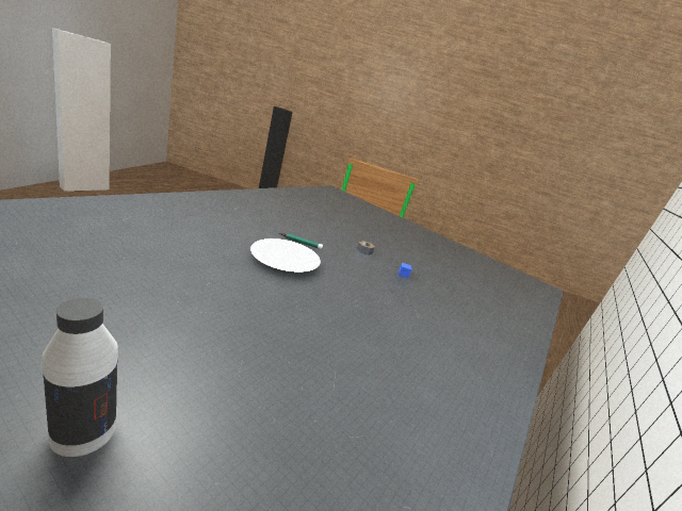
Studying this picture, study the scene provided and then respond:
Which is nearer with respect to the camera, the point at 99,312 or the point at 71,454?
the point at 99,312

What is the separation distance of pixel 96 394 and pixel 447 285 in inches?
29.59

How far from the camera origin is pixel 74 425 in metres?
0.30

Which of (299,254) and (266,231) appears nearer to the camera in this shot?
(299,254)

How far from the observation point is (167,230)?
0.74m

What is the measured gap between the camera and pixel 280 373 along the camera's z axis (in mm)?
469

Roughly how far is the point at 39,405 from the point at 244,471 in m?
0.21

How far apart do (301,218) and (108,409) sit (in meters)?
0.76

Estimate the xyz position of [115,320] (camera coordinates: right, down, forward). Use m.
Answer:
(-0.301, 0.087, 0.472)

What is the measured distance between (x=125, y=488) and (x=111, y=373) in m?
0.10

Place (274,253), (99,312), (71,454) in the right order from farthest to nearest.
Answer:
(274,253)
(71,454)
(99,312)

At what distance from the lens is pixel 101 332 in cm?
29.0

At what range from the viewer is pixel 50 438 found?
308 mm

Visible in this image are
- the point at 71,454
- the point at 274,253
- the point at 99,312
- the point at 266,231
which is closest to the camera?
the point at 99,312

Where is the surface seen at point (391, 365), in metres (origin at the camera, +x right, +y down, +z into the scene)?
(0.078, 0.170, 0.545)

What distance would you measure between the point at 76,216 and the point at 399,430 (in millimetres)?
705

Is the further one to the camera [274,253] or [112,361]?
[274,253]

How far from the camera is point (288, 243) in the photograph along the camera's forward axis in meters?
0.82

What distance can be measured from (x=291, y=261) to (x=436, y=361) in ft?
1.17

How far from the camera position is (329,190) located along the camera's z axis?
1.44 meters

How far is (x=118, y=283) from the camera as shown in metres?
0.54

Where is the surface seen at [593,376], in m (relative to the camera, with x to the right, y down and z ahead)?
(0.528, 0.253, 0.741)

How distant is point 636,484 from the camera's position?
0.39 m
